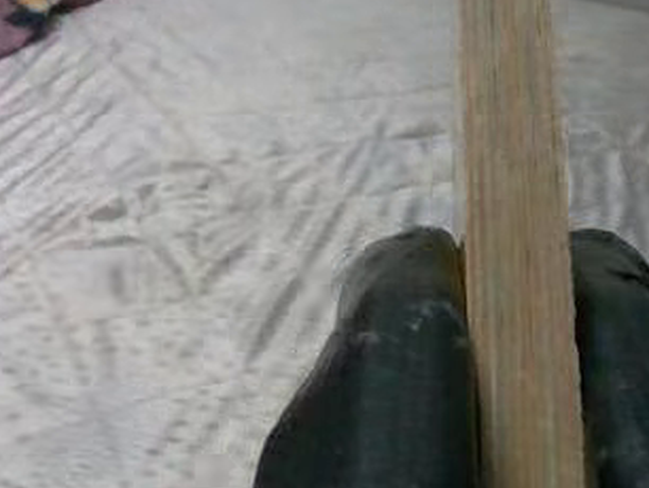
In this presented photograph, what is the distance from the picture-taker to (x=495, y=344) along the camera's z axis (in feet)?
0.220

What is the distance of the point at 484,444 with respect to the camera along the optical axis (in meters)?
0.065

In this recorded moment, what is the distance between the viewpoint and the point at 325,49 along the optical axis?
1.148 meters

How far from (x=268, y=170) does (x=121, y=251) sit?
7.32 inches

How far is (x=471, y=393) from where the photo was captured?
0.216 ft

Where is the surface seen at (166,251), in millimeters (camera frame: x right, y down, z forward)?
(-132, 5, 752)

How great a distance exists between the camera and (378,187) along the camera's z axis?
863 mm

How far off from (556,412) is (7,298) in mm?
679

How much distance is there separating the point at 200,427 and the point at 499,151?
21.31 inches

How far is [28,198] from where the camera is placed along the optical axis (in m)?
0.809

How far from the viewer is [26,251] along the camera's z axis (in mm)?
742

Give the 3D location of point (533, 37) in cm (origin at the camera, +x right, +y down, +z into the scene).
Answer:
(2.0, -2.0, 8.2)

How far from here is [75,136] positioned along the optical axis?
2.976 ft

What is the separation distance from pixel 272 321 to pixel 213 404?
9.7 centimetres

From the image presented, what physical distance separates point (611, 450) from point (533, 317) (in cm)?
1.2

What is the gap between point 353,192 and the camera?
852 millimetres

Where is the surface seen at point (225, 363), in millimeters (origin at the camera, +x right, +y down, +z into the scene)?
(-70, 86, 644)
